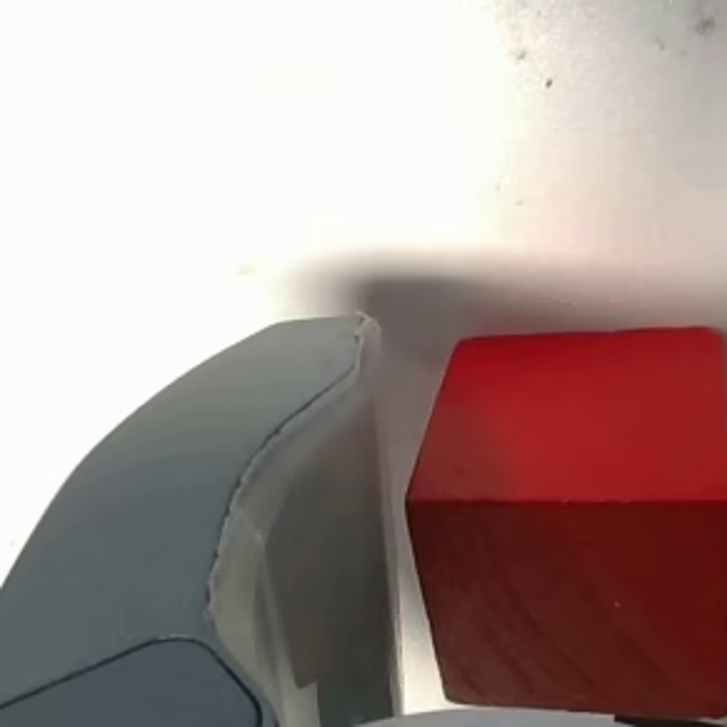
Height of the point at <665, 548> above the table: 4.2 cm
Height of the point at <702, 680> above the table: 4.3 cm
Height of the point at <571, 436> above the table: 2.8 cm
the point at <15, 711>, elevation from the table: 9.3 cm
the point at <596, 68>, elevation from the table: 0.0 cm
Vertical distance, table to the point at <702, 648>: 4.3 cm
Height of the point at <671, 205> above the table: 0.0 cm
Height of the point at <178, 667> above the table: 8.7 cm
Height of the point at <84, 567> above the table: 7.8 cm
